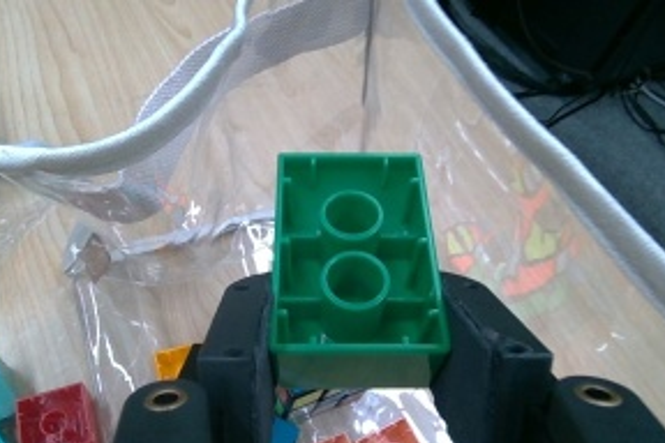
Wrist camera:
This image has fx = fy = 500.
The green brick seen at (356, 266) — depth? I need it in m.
0.091
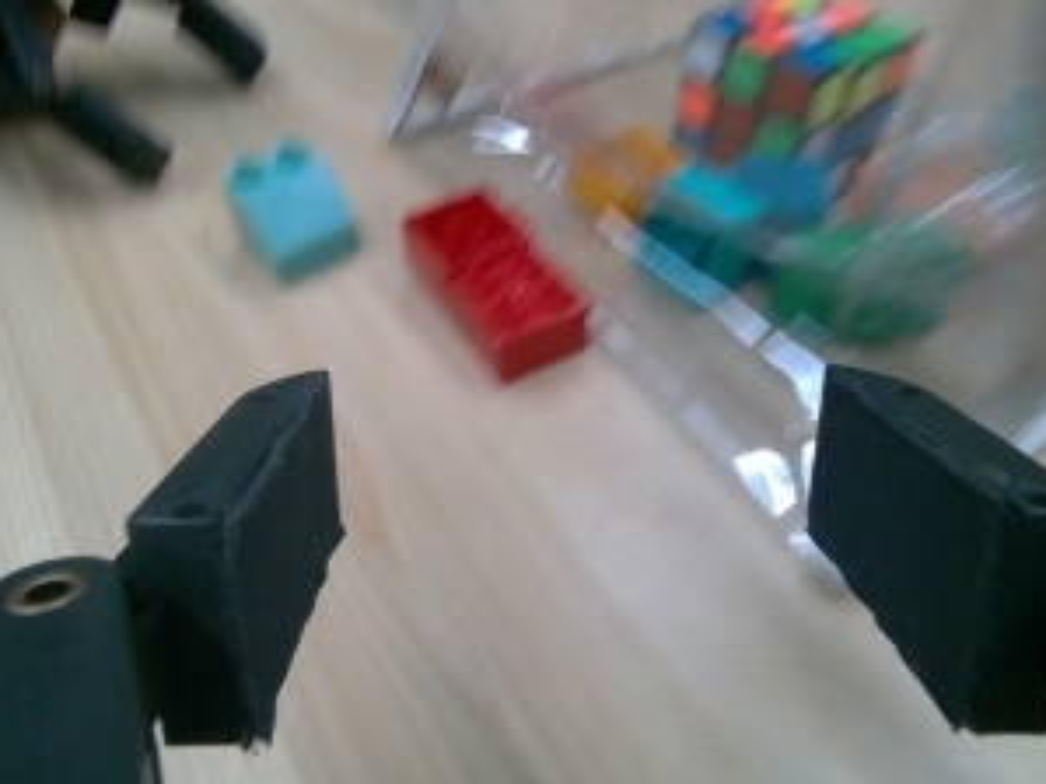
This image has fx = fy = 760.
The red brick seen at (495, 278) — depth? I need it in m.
0.227
